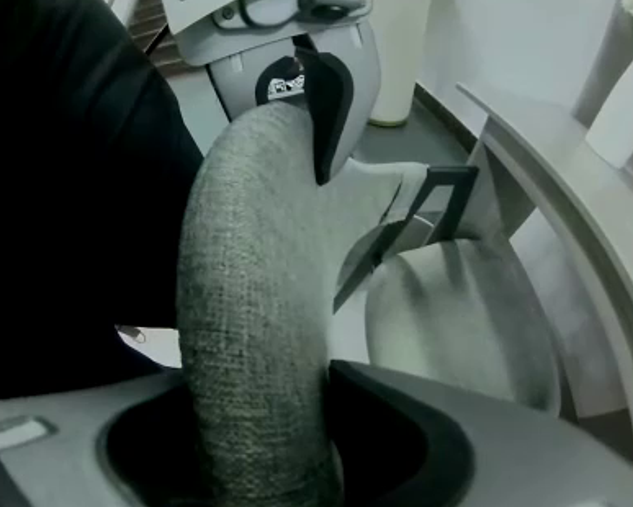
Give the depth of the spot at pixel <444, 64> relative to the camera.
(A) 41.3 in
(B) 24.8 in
(A) 41.3 in
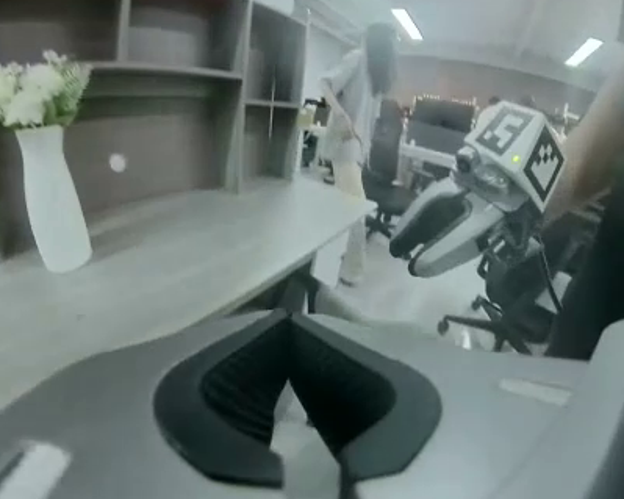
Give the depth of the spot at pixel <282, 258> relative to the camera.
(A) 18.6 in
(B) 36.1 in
(A) 18.6 in
